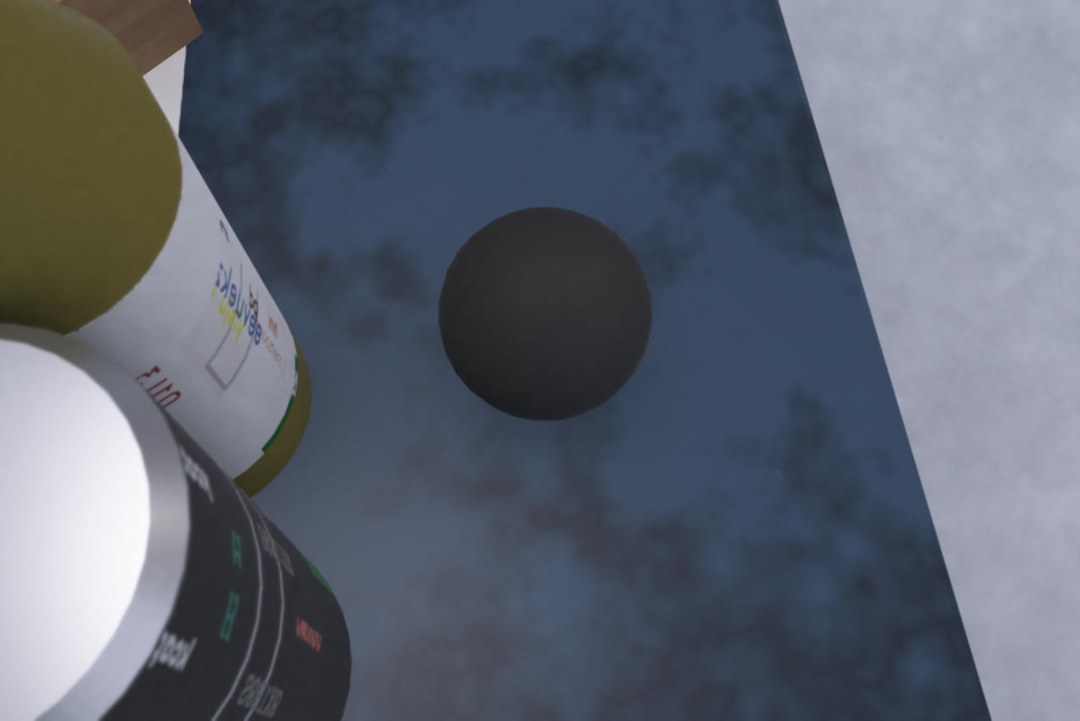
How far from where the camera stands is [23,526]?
16.0cm

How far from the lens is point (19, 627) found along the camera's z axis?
15.5 centimetres

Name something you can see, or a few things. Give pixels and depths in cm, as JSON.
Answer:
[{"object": "ball", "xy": [545, 313], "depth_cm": 25.2}]

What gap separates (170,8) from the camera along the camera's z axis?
0.33 m

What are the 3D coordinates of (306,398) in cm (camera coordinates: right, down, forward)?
(-5.6, 0.9, 29.1)

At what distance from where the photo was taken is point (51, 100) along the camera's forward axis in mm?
174

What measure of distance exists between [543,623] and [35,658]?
138mm

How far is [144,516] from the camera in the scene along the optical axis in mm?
160

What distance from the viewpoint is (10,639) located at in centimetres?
15.4

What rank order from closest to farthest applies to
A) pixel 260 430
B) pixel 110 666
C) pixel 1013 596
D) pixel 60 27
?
pixel 110 666, pixel 60 27, pixel 260 430, pixel 1013 596

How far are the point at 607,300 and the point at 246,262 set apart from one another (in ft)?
0.24

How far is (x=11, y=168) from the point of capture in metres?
0.17

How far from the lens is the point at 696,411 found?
0.29 m

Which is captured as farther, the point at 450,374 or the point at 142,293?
the point at 450,374

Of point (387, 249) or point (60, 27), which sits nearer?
point (60, 27)

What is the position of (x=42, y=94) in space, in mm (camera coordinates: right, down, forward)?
(-70, -38, 173)

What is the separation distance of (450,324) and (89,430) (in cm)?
10.9

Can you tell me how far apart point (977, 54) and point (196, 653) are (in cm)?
113.0
